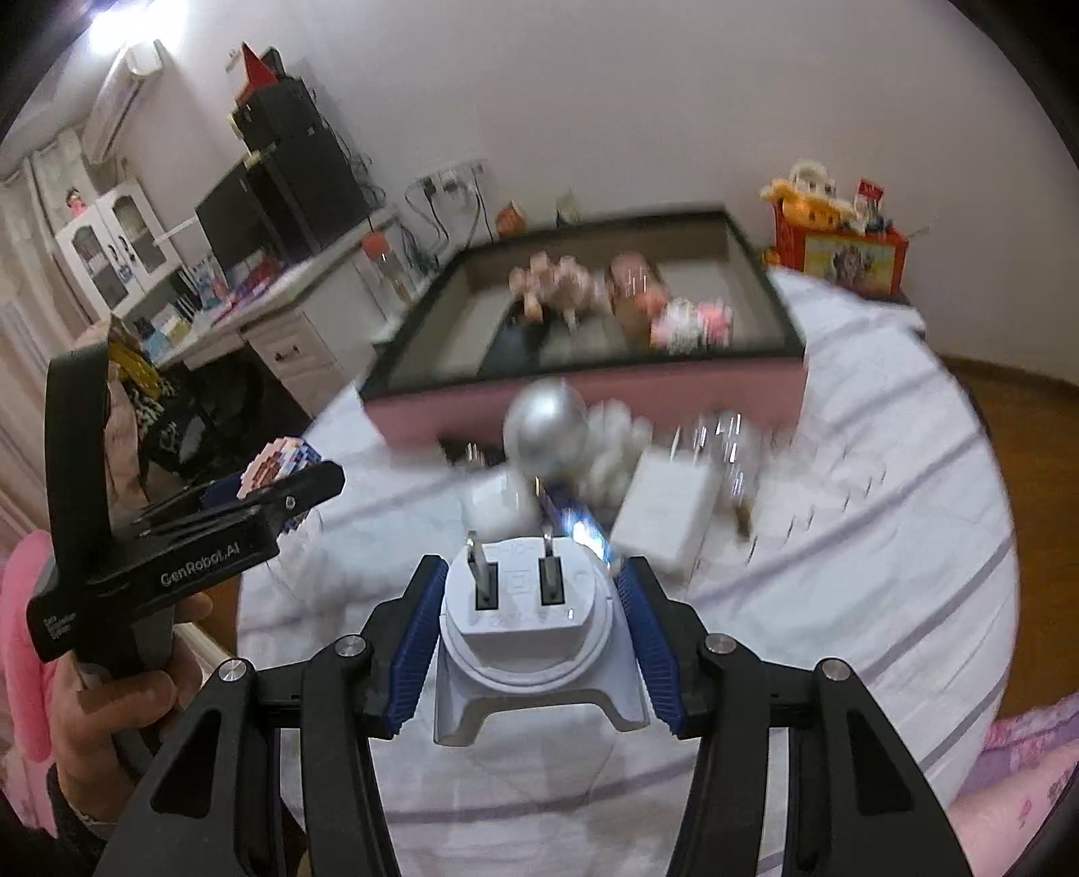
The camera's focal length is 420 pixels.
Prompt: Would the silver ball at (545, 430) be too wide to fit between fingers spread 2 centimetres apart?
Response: yes

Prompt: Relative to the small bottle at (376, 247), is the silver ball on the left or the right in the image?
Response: right

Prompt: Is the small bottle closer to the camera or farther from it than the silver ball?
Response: farther

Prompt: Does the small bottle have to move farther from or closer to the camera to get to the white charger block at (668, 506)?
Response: closer

